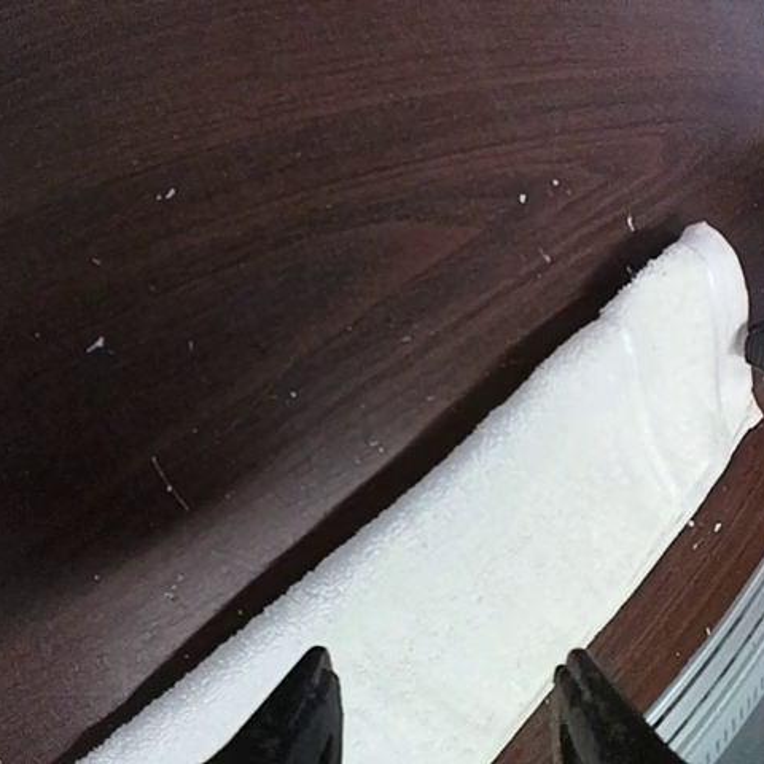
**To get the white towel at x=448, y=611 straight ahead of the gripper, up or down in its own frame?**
Go down.

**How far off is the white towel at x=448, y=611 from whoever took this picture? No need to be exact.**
Close to 7 inches.

